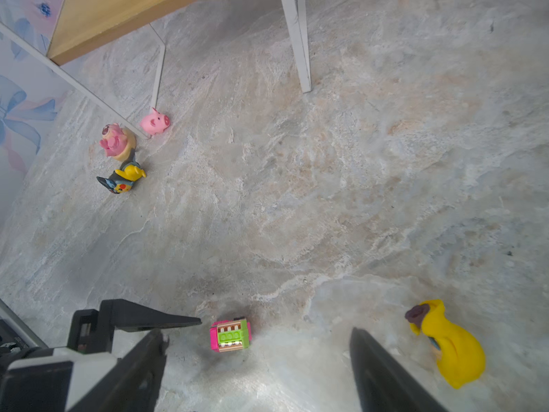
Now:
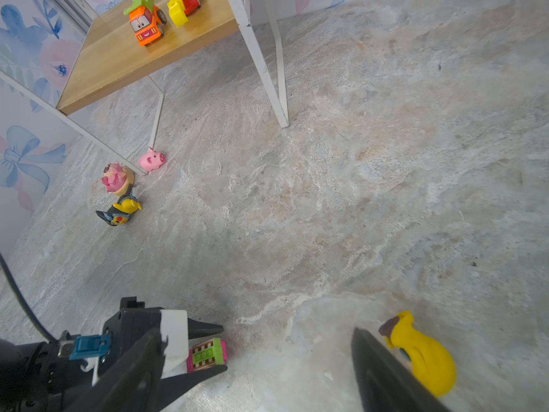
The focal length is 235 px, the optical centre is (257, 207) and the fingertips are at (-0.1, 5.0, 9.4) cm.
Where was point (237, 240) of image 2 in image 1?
[252, 215]
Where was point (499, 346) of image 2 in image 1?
[528, 337]
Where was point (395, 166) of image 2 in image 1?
[431, 143]
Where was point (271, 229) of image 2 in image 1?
[290, 205]
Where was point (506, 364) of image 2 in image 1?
[533, 354]
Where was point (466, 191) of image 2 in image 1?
[508, 175]
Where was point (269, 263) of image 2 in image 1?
[287, 241]
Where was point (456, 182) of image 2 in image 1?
[499, 165]
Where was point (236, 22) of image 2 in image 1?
out of view
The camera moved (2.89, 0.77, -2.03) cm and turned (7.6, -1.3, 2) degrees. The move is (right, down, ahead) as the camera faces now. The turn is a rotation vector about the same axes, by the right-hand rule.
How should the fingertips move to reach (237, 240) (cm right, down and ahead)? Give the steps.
Match in image 1: (252, 215)
Lens distortion: small
Corrected for the turn = (252, 215) rotated by (-7.6, 1.3, -2) degrees = (258, 247)
Disparity in x = 258 − 237 = 21 px
Pixels from centre = 258 − 257 = 1 px
Depth = (focal length × move right − pixels from centre × move ahead) / disparity = (235 × 2.89 − 1 × (-2.03)) / 21 = (679.15 − (-2.03)) / 21 = 681.18 / 21 = 32.4 cm
Right of the camera ≈ -2.7 cm
Down from the camera ≈ 4.2 cm
Offset = (right, down, depth) − fingertips = (-2.7, 4.2, 32.4) − (-0.1, 5.0, 9.4) = (-2.6, -0.8, 23.0) cm
Between the fingers? no
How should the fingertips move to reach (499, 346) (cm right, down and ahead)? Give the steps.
Match in image 1: (528, 337)
Lens distortion: small
Corrected for the turn = (528, 337) rotated by (-7.6, 1.3, -2) degrees = (571, 375)
Disparity in x = 571 − 499 = 72 px
Pixels from centre = 571 − 257 = 314 px
Depth = (focal length × move right − pixels from centre × move ahead) / disparity = (235 × 2.89 − 314 × (-2.03)) / 72 = (679.15 − (-637.42)) / 72 = 1316.57 / 72 = 18.3 cm
Right of the camera ≈ 19.0 cm
Down from the camera ≈ 10.1 cm
Offset = (right, down, depth) − fingertips = (19.0, 10.1, 18.3) − (-0.1, 5.0, 9.4) = (19.1, 5.1, 8.9) cm
Between the fingers? no
